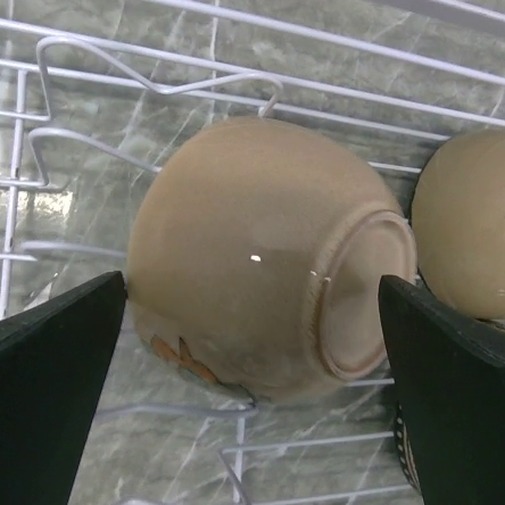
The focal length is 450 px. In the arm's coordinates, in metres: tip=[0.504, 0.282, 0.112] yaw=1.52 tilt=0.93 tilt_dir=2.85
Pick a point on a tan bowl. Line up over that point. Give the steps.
Tan bowl: at (256, 261)
Where the gripper would land: (248, 285)
Error right in the image ~ -0.001 m
Error up in the image ~ 0.009 m
Image right, in the arm's axes = (cos(yaw), sin(yaw)) = (cos(1.52), sin(1.52)) = (0.051, 0.999)
Image up, in the arm's axes = (-sin(yaw), cos(yaw)) = (-0.999, 0.051)
Move = error right * image right + error up * image up = -0.001 * (0.051, 0.999) + 0.009 * (-0.999, 0.051) = (-0.009, -0.001) m
Target = tip + move = (0.504, 0.282) + (-0.009, -0.001) = (0.495, 0.281) m
Distance to move = sqrt((-0.009)**2 + (-0.001)**2) = 0.009 m
Already lined up (within 0.02 m)? 0.009 < 0.02, so yes
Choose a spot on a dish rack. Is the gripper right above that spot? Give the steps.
Dish rack: at (99, 76)
Where the gripper would land: (248, 285)
Error right in the image ~ -0.053 m
Error up in the image ~ 0.095 m
Image right, in the arm's axes = (cos(yaw), sin(yaw)) = (cos(1.52), sin(1.52)) = (0.051, 0.999)
Image up, in the arm's axes = (-sin(yaw), cos(yaw)) = (-0.999, 0.051)
Move = error right * image right + error up * image up = -0.053 * (0.051, 0.999) + 0.095 * (-0.999, 0.051) = (-0.098, -0.048) m
Target = tip + move = (0.504, 0.282) + (-0.098, -0.048) = (0.406, 0.234) m
Distance to move = sqrt((-0.098)**2 + (-0.048)**2) = 0.109 m
Lined up (within 0.02 m)? 0.109 >= 0.02, so no
